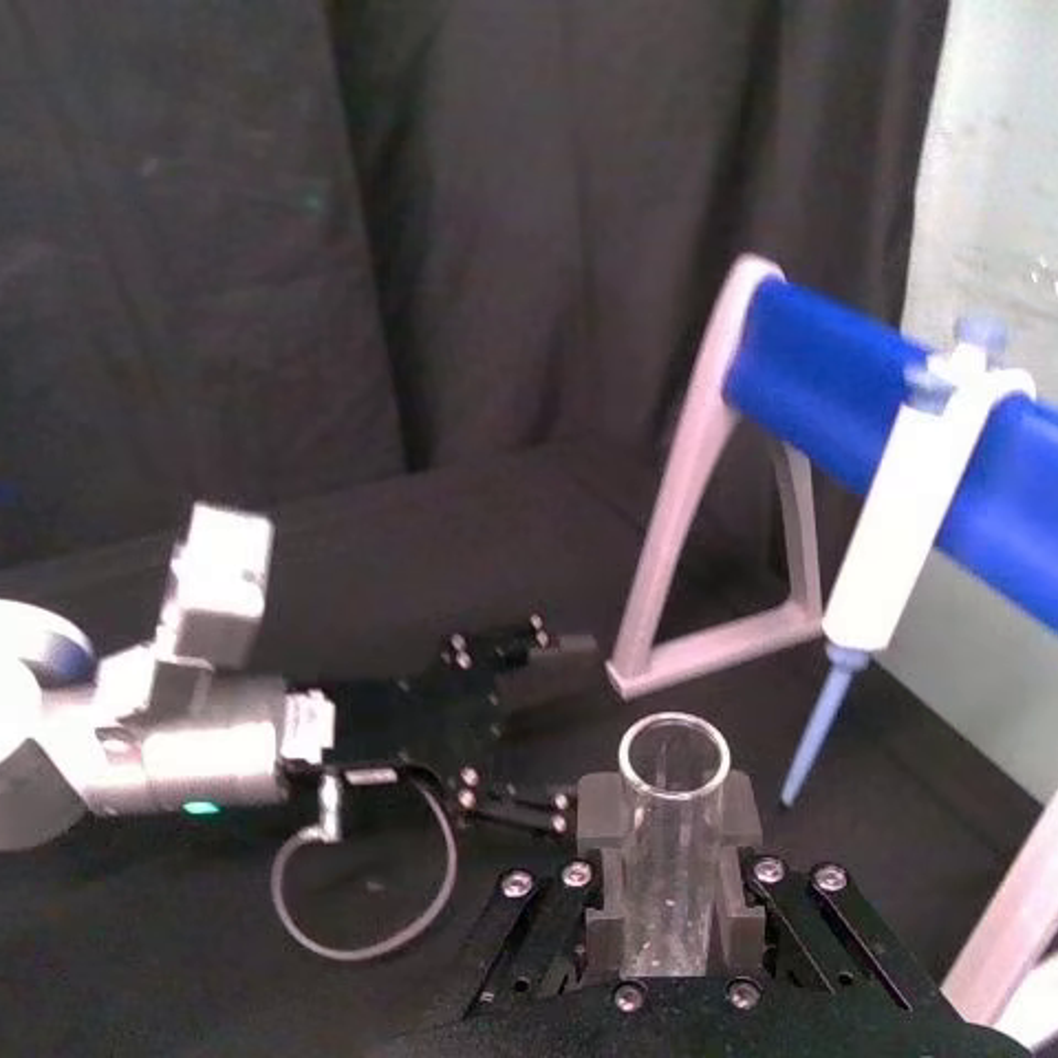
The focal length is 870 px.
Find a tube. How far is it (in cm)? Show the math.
Pixel: (675, 761)
Endpoints: (624, 844), (719, 844)
Size in pixels = 719 - 624 = 95 px
Physical size ≈ 1.6 cm
Depth = focal length × physical size / size in pixels = 870 × 1.6 / 95 = 14.7 cm
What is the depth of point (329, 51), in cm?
61.8
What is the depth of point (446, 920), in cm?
43.9
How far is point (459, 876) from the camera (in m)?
0.461
